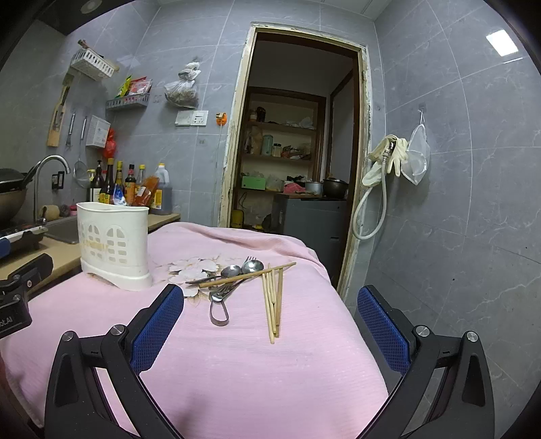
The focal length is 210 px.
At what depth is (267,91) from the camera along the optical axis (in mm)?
2048

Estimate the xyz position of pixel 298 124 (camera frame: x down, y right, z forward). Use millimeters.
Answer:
(-1167, 346, 2191)

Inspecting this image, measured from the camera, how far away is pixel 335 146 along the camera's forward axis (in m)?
1.88

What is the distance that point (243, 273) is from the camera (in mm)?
408

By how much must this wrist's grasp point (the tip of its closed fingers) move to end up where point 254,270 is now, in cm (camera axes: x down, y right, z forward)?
(5.3, -3.0, 27.7)

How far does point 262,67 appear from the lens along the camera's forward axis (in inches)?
67.70

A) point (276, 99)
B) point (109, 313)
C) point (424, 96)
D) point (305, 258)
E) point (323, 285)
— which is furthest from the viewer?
point (276, 99)

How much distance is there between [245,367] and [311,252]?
0.39 m

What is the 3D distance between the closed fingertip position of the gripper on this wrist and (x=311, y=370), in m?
0.12

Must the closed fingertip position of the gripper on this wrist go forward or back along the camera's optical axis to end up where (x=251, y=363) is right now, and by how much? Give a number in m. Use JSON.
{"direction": "forward", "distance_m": 0.047}

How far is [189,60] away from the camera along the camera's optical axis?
33.38 inches

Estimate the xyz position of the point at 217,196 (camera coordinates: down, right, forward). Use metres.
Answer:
(-0.144, -0.254, 1.012)

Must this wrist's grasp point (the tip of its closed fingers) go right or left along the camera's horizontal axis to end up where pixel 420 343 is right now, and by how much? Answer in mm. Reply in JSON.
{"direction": "right", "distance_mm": 57}

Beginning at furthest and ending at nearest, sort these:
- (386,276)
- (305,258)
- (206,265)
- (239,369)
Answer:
1. (386,276)
2. (305,258)
3. (206,265)
4. (239,369)

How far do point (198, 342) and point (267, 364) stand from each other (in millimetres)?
80

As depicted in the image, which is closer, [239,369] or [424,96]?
[239,369]

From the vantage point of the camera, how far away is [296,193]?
1.61m

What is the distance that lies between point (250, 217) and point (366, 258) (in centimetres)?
146.0

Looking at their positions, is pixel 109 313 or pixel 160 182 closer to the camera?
pixel 109 313

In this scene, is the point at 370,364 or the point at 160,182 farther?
the point at 160,182

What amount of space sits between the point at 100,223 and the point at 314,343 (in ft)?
1.15

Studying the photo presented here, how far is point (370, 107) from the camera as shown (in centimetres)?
95.6

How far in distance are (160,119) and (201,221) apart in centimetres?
61.2

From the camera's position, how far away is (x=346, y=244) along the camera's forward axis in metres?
1.15

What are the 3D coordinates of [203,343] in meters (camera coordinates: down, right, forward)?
(0.131, -0.072, 0.194)

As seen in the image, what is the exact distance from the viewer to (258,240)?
0.57 metres

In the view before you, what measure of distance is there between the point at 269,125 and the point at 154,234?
2017mm
